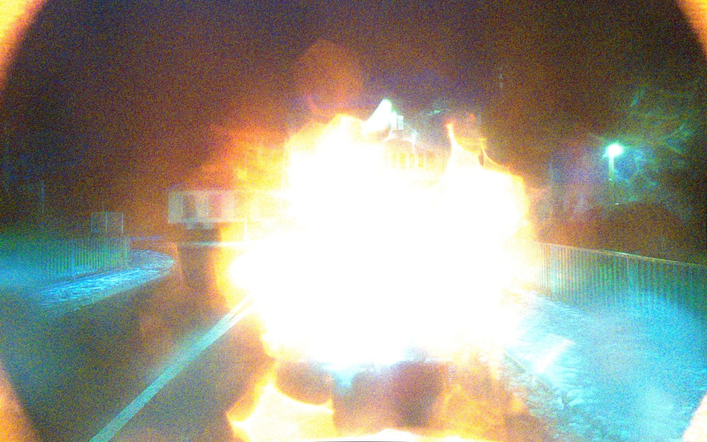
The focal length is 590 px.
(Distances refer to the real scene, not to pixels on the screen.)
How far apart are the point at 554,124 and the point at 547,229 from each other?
4184 millimetres

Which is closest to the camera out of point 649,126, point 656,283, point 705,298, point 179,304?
point 705,298

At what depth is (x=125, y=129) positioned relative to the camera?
70152mm

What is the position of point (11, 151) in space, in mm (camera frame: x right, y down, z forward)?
(-18713, -3381, 32038)

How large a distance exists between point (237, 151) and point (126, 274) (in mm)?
58074

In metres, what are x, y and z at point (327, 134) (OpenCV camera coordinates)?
(-2.66, -6.70, 50.25)

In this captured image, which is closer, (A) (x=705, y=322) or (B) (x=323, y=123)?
(A) (x=705, y=322)

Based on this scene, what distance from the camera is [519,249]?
1291 centimetres

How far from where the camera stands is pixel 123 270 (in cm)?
1610

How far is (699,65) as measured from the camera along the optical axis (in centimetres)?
1312

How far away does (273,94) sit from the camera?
75.5 meters

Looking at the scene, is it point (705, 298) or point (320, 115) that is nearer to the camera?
point (705, 298)

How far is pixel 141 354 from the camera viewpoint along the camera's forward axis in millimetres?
6744

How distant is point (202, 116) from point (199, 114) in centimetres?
45

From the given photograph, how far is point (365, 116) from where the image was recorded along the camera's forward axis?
49.8 metres

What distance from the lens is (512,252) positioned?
13479 mm

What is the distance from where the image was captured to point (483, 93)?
26195 millimetres

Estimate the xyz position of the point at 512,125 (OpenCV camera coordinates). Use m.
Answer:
(3.21, -1.84, 12.49)

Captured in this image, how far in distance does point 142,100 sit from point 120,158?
12.4 metres

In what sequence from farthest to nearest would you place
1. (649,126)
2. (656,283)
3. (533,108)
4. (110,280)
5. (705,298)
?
(649,126) > (110,280) > (533,108) > (656,283) > (705,298)

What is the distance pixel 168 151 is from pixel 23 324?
62.0m

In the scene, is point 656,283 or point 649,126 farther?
point 649,126

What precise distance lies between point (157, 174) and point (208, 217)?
18408 mm
